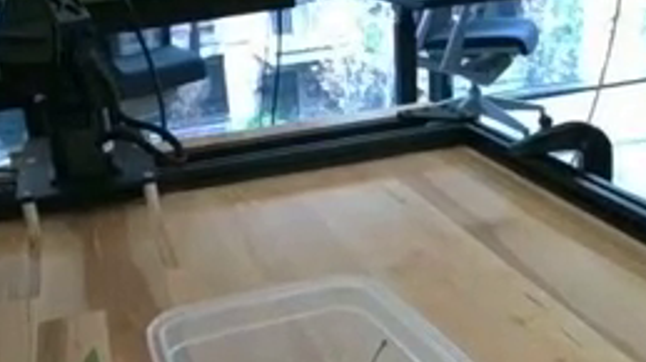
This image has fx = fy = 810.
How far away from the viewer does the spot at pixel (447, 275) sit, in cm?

55.2

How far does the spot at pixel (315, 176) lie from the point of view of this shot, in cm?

76.7

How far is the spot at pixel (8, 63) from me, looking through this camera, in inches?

26.4

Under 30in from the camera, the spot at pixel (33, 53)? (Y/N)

Y

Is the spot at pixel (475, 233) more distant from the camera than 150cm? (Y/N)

N

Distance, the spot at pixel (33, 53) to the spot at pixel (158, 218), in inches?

6.6

